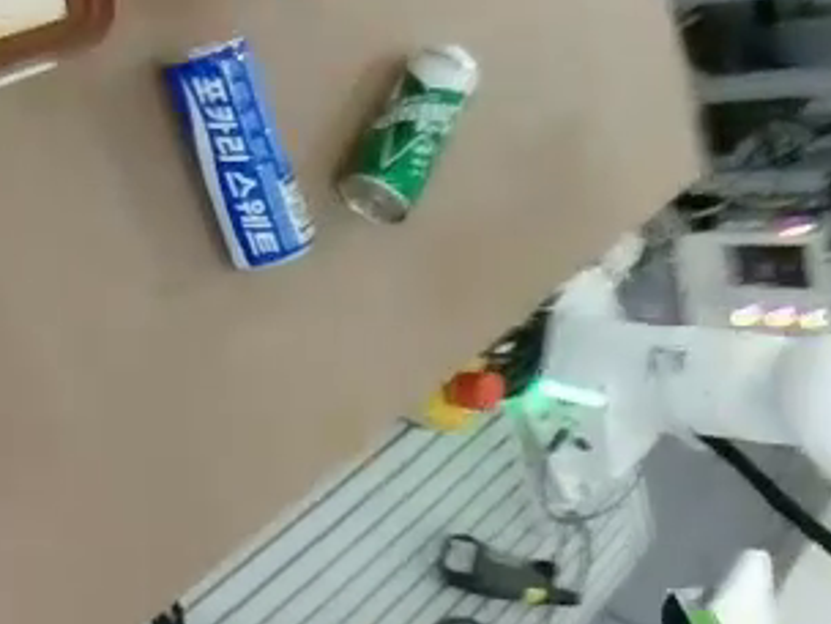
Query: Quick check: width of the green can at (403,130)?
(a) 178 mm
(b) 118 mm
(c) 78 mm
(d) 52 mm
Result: (d)
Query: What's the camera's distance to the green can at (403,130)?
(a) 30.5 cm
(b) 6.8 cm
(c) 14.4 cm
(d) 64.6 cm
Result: (d)
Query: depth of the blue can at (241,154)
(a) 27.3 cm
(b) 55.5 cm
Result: (b)
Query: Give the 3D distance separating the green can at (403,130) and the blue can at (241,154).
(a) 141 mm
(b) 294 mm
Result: (a)
